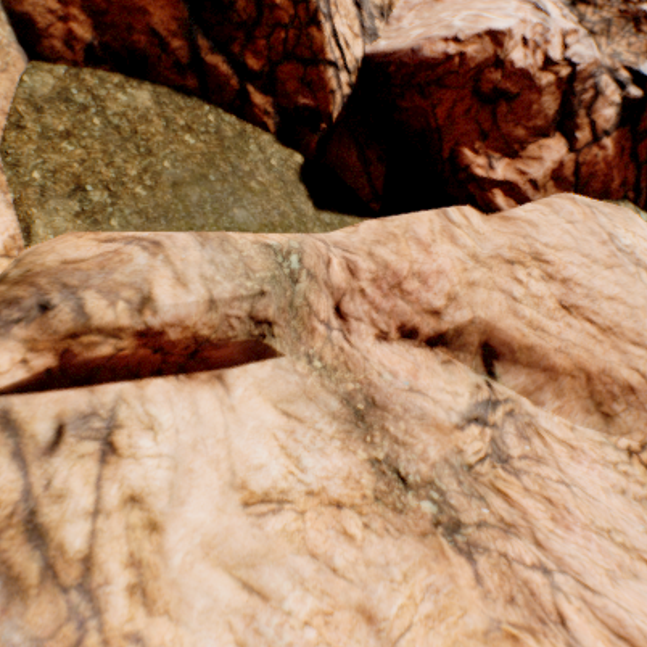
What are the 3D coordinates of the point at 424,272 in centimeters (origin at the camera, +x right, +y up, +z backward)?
(269, 141, -1361)

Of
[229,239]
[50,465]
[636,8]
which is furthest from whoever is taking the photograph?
[636,8]

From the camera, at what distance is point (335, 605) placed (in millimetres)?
8661

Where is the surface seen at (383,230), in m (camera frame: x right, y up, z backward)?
(1.71, 2.68, -14.32)

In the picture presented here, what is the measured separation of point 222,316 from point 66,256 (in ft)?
11.0

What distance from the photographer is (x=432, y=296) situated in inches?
532

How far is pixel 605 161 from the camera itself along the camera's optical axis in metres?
16.4

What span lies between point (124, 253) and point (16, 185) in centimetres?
396

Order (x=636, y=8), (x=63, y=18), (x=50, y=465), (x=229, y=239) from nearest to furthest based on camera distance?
(x=50, y=465)
(x=229, y=239)
(x=63, y=18)
(x=636, y=8)

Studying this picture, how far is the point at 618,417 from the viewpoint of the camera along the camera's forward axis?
13.6 m

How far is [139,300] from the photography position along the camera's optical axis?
373 inches

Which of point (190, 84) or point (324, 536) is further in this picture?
point (190, 84)

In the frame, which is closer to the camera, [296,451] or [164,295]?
[164,295]

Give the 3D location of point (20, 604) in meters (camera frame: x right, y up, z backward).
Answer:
(-4.00, -3.63, -7.53)

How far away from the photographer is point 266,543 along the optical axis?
9127 mm

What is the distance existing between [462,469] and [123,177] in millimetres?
10444

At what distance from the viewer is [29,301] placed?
905cm

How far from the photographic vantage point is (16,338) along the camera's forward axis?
8951 mm

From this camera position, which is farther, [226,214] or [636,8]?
[636,8]

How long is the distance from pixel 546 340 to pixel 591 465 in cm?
306

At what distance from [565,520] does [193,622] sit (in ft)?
22.6

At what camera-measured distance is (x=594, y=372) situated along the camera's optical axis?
44.5 ft

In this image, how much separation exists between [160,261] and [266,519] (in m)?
5.17
